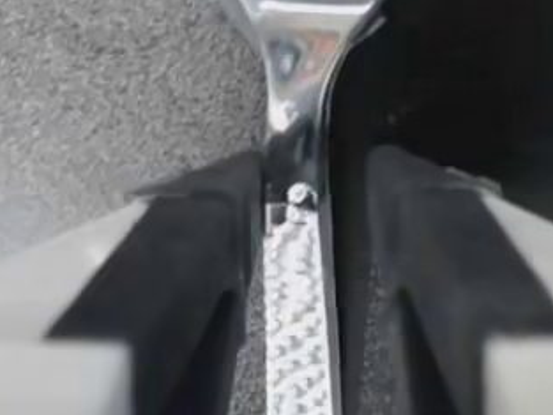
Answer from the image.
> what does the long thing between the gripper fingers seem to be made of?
it looks like shiny metal, at least at the smooth top end.
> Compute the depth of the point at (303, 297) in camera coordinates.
5.9 in
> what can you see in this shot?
a shiny silver utensil-like object, two gripper fingers, a speckled grey surface and a black area
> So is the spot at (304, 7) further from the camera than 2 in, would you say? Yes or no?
yes
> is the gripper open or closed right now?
it looks open
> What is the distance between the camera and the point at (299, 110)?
5.4 in
